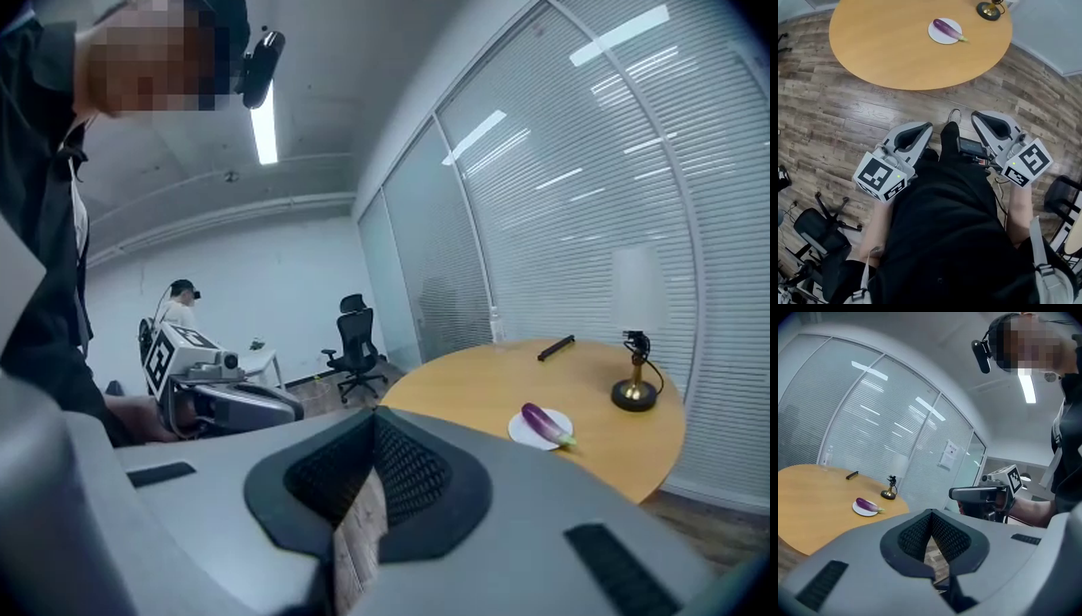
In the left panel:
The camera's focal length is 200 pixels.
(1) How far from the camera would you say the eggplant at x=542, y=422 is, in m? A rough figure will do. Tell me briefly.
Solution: The camera is separated from the eggplant at x=542, y=422 by 0.37 m.
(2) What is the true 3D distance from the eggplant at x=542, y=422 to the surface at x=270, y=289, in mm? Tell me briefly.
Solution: The eggplant at x=542, y=422 and the surface at x=270, y=289 sit about 3383 mm from each other.
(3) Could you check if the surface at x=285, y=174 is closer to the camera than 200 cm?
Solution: nope
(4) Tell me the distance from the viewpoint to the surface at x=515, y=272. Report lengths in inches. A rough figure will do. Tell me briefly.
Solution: The range from the camera to the surface at x=515, y=272 is 42 in.
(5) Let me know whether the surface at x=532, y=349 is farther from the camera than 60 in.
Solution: nope
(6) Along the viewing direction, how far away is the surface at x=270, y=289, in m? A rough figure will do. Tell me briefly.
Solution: The surface at x=270, y=289 appears at a camera distance of 2.92 m.
